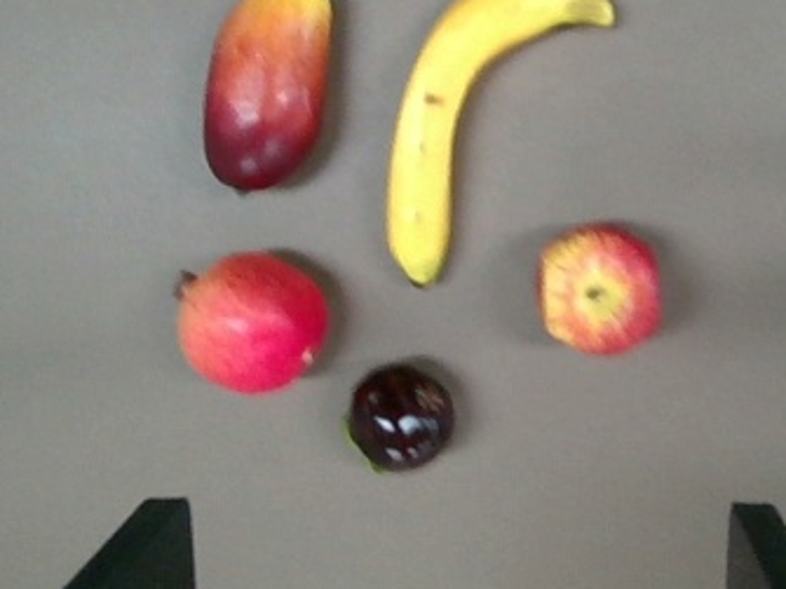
The apple at pixel x=599, y=271 appears at a camera distance of 19 inches.
